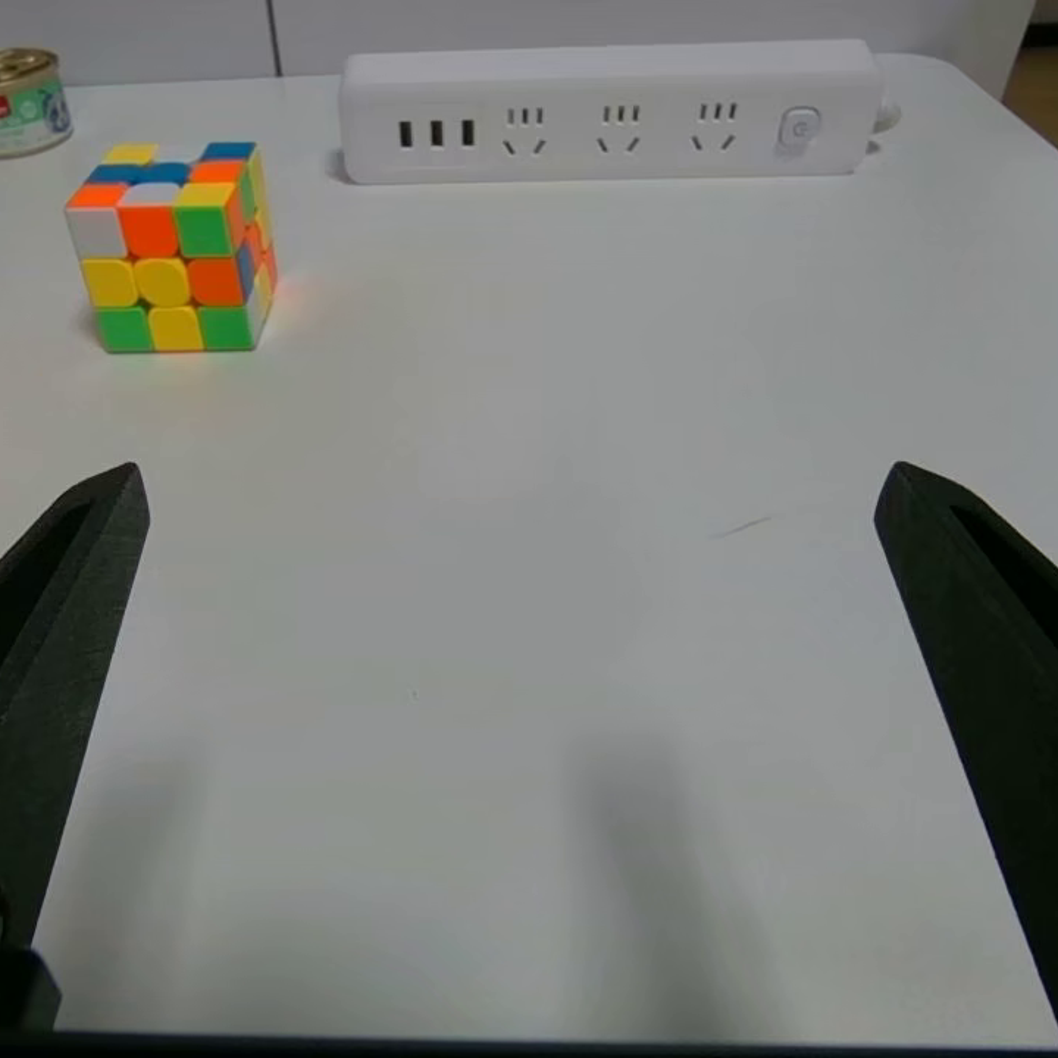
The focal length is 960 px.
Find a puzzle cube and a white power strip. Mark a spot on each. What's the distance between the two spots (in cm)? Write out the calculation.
Puzzle cube: pixel (171, 243), depth ≈ 32.0 cm
White power strip: pixel (606, 113), depth ≈ 42.3 cm
Gap in the image plane ≈ 18.8 cm
Depth gap = 42.3 - 32.0 = 10.3 cm
Total distance = √(gap in the image plane² + depth gap²) = √(18.8² + 10.3²) = 21.4 cm
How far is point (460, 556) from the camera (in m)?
0.266
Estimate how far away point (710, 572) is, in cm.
25.8
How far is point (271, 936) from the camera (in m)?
0.189
